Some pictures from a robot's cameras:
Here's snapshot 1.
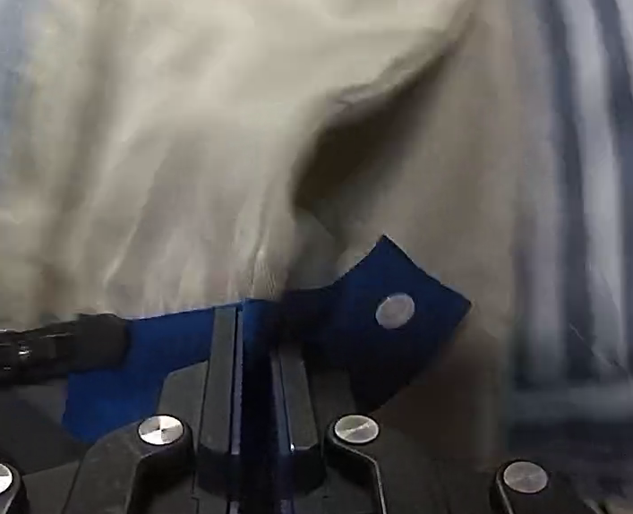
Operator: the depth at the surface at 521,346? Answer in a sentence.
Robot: The surface at 521,346 has a depth from the camera of 6.8 inches.
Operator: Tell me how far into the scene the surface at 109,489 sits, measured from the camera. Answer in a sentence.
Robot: The depth at the surface at 109,489 is 2.7 inches.
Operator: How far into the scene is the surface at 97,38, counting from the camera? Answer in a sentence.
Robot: The depth at the surface at 97,38 is 14.2 inches.
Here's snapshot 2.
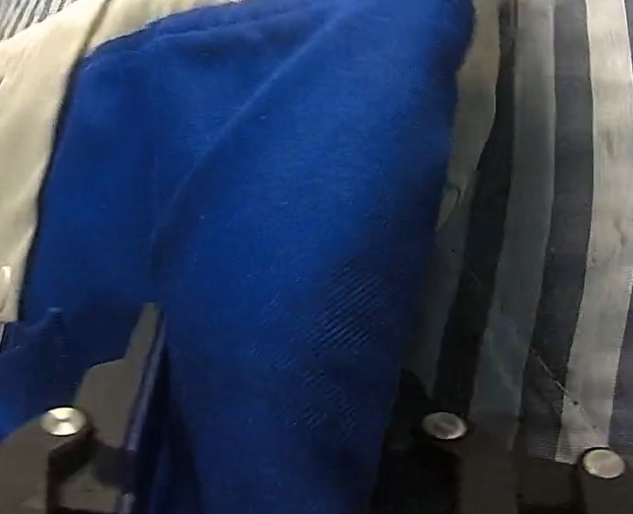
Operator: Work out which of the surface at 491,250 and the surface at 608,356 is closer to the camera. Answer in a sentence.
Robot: Of the surface at 491,250 and the surface at 608,356, the one in front from the camera's view is the surface at 608,356.
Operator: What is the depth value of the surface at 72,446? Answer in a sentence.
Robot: The surface at 72,446 appears at a camera distance of 2.9 inches.
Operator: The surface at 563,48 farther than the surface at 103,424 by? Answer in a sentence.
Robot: The distance from the camera to the surface at 563,48 exceeds that to the surface at 103,424 by 2.4 inches.
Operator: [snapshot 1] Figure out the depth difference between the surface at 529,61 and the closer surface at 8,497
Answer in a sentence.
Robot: Relative to the surface at 8,497, the surface at 529,61 is further back by 4.7 inches.
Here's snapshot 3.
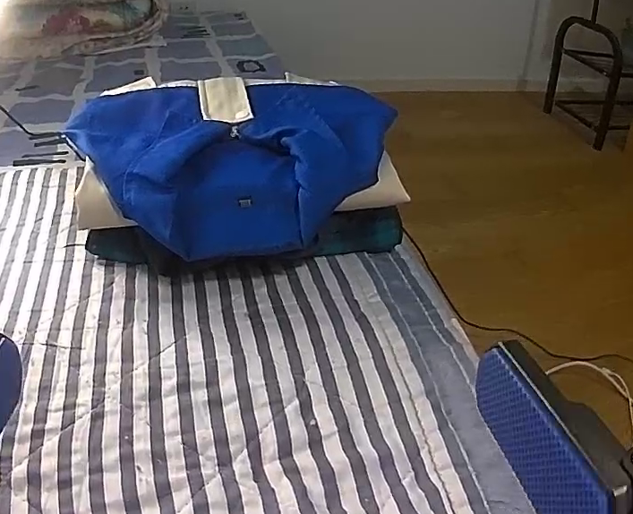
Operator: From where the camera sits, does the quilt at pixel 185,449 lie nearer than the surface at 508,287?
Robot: yes
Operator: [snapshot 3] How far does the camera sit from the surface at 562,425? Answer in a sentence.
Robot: The surface at 562,425 sits 3.6 inches from the camera.
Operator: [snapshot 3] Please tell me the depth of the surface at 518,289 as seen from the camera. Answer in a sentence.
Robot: Seen from the camera, the surface at 518,289 lies at a depth of 42.4 inches.
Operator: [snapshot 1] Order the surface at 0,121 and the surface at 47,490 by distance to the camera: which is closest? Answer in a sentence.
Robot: Checking the surface at 0,121 against the surface at 47,490, the one with less depth is the surface at 47,490.
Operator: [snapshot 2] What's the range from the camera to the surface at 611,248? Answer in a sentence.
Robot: The image puts the surface at 611,248 at a depth of 4.8 inches.
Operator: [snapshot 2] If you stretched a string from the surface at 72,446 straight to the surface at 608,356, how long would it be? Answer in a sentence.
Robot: The estimated distance from the surface at 608,356 to the surface at 72,446 is 4.4 inches.
